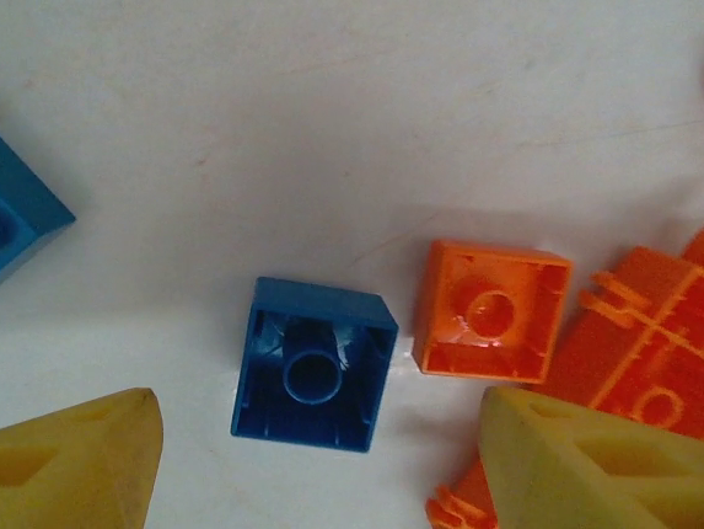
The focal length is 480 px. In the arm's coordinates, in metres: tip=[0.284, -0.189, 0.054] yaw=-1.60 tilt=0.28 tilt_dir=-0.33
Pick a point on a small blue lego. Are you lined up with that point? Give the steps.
Small blue lego: pixel (313, 363)
Going straight down, the gripper lands at: (313, 379)
Gap right in the image ≈ 0.001 m
Gap up in the image ≈ 0.000 m
Image right, in the arm's axes = (cos(yaw), sin(yaw)) = (cos(-1.60), sin(-1.60)) = (-0.029, -1.000)
Image up, in the arm's axes = (-sin(yaw), cos(yaw)) = (1.000, -0.029)
Move = gap right × image right + gap up × image up = 0.001 × (-0.029, -1.000) + 0.000 × (1.000, -0.029) = (0.000, -0.001) m
Goal = tip + move = (0.284, -0.189) + (0.000, -0.001) = (0.284, -0.190) m
Length of the move = √(0.000² + (-0.001)²) = 0.001 m
Lined up (within 0.02 m)? 0.001 < 0.02, so yes
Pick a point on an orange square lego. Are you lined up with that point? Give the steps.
Orange square lego: pixel (489, 326)
Going straight down, the gripper lands at: (313, 379)
Gap right in the image ≈ 0.045 m
Gap up in the image ≈ 0.006 m
Image right, in the arm's axes = (cos(yaw), sin(yaw)) = (cos(-1.60), sin(-1.60)) = (-0.029, -1.000)
Image up, in the arm's axes = (-sin(yaw), cos(yaw)) = (1.000, -0.029)
Move = gap right × image right + gap up × image up = 0.045 × (-0.029, -1.000) + 0.006 × (1.000, -0.029) = (0.005, -0.045) m
Goal = tip + move = (0.284, -0.189) + (0.005, -0.045) = (0.289, -0.234) m
Length of the move = √(0.005² + (-0.045)²) = 0.045 m
Lined up (within 0.02 m)? 0.045 ≥ 0.02, so no
